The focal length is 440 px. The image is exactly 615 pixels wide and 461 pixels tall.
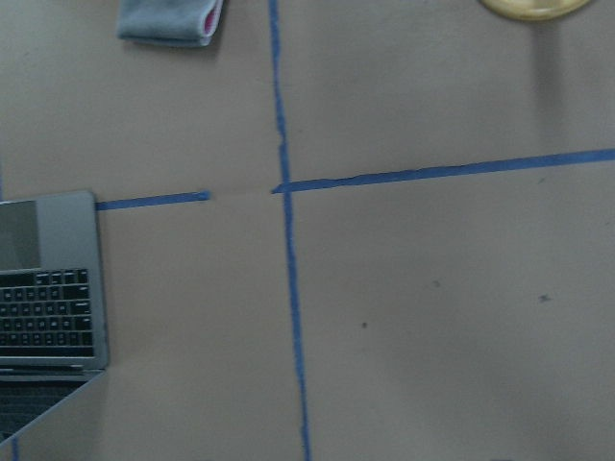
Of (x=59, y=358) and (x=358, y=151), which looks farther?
(x=59, y=358)

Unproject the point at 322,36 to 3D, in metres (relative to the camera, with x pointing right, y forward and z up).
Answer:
(0.014, 0.459, 0.198)

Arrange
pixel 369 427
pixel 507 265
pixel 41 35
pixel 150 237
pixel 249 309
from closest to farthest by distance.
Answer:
pixel 507 265 → pixel 369 427 → pixel 249 309 → pixel 150 237 → pixel 41 35

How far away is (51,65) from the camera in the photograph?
0.556 metres

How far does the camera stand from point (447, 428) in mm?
422

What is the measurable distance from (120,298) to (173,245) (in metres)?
0.095

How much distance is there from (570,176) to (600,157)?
29 mm

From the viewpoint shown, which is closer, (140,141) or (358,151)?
(358,151)

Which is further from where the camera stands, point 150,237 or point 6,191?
point 6,191

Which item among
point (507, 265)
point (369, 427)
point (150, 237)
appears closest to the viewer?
point (507, 265)

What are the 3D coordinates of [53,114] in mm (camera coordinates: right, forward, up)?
(-320, 555, 143)

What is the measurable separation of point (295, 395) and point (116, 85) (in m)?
0.411

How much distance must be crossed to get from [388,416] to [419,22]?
0.387m

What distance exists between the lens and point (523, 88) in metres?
0.405

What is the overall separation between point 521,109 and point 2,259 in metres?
0.625

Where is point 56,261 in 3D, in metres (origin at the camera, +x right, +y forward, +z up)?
(-0.308, 0.542, -0.040)

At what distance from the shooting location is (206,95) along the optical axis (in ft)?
1.627

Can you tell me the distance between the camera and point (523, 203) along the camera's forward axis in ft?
1.328

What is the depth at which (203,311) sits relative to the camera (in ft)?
1.624

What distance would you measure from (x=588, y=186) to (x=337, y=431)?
13.06 inches

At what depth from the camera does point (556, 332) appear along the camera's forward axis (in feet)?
1.302

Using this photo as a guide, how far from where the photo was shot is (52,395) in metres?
0.488

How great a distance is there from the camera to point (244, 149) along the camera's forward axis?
0.483 meters
